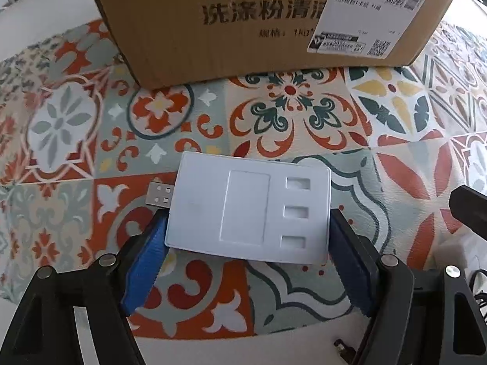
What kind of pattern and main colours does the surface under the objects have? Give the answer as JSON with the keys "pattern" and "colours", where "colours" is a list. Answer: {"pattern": "floral tile", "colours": ["red", "white", "green"]}
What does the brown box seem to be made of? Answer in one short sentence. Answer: It seems to be made of cardboard.
I'd like to know which is nearer the camera: the flat white card reader at column 250, row 207 or the metal USB plug at column 160, row 194. Reply in plain English. Answer: the flat white card reader
Is the width of the flat white card reader at column 250, row 207 above 1 inch? True or false? Answer: true
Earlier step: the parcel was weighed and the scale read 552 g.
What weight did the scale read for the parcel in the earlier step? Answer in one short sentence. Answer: The scale read 552 g.
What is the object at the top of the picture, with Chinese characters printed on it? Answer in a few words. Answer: A brown cardboard box
